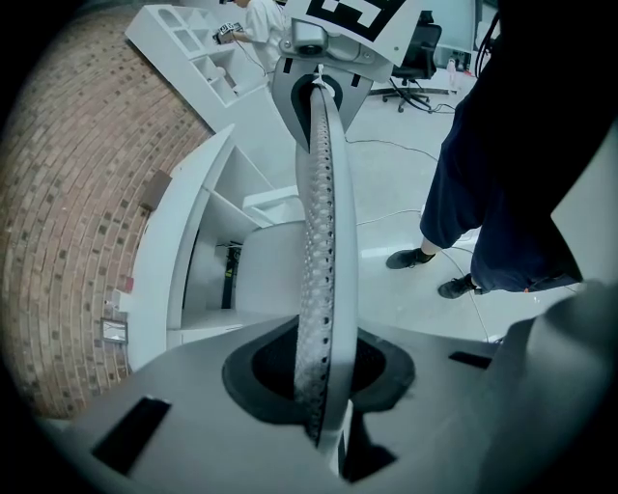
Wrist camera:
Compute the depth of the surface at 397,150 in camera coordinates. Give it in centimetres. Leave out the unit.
99.0
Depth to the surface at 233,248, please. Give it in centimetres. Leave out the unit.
109.1
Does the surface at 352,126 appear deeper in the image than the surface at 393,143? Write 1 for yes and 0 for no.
1
